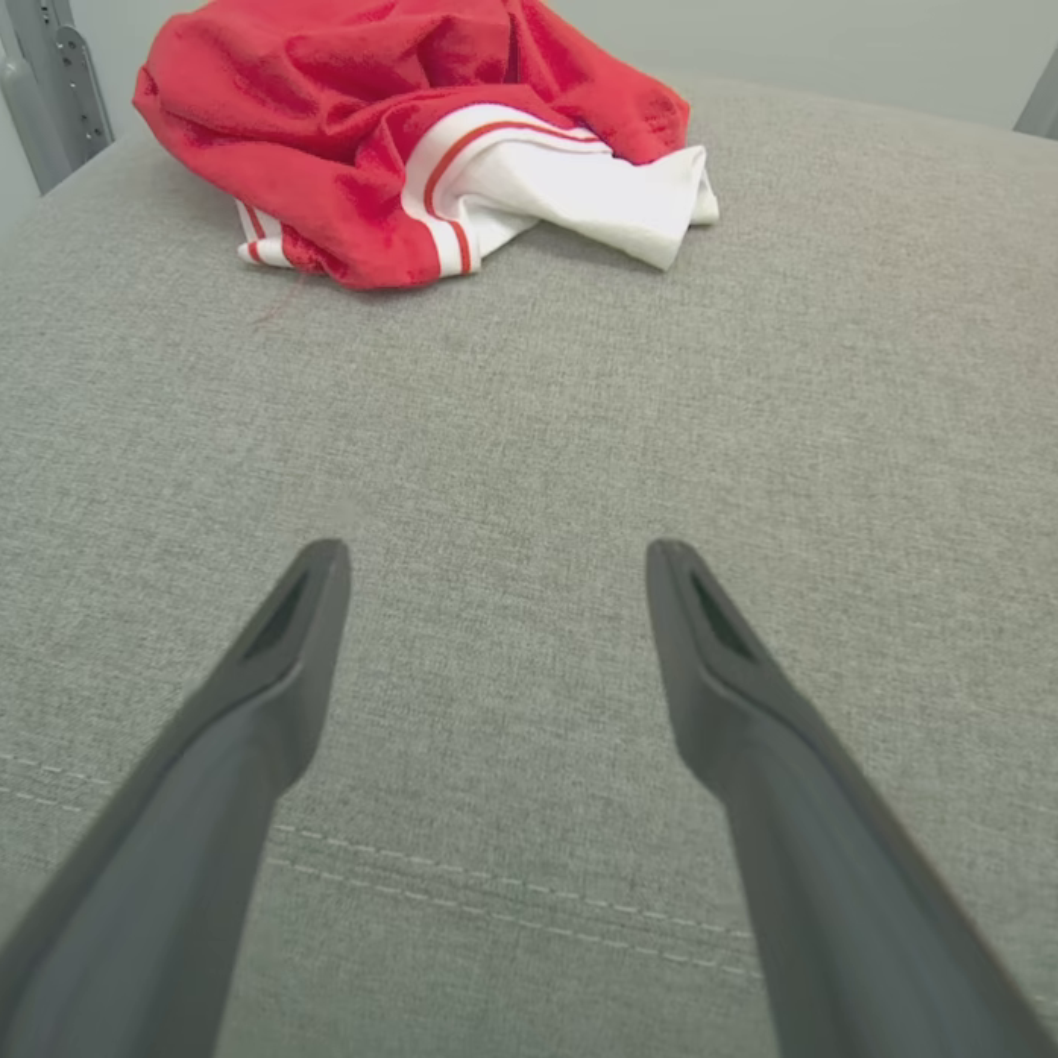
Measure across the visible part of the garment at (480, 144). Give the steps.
True size: about 20.7 cm
Edge pixels: (161, 144), (683, 144)
Apparent size = 683 - 161 = 522 px
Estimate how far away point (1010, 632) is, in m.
0.190
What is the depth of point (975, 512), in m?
0.210
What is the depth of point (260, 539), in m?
0.199
